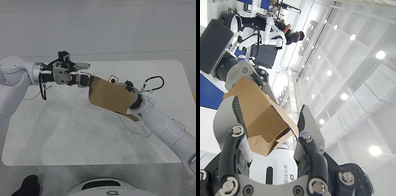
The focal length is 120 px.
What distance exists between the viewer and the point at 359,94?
494.5 centimetres

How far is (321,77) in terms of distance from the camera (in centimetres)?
702.7

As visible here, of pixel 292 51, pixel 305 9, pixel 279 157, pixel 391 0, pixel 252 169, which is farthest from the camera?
pixel 292 51

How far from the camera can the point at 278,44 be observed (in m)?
2.336

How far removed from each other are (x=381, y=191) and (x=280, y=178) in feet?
14.656

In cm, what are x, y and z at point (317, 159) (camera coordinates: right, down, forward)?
(1.2, 3.9, 7.6)

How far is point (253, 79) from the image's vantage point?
0.730ft

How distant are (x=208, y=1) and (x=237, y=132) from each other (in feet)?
8.148

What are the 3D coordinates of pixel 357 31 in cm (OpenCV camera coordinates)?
(245.0, -275.3, 562.1)

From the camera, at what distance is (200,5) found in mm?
403

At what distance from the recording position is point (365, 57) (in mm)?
4981

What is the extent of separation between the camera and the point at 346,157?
464.0cm

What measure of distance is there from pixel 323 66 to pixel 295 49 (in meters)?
2.244

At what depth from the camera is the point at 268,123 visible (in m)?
0.154

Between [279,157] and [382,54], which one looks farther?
[382,54]

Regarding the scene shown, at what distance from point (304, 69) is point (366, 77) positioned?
4186 mm

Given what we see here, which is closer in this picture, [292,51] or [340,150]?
[340,150]

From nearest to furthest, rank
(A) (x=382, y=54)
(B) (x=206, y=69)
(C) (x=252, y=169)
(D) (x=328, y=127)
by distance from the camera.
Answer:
(B) (x=206, y=69)
(C) (x=252, y=169)
(A) (x=382, y=54)
(D) (x=328, y=127)

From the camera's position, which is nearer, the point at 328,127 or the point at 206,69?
the point at 206,69

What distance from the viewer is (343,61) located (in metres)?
5.914

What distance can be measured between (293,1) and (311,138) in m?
7.944

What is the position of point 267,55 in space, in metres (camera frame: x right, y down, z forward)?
(-1.380, -1.937, 5.443)
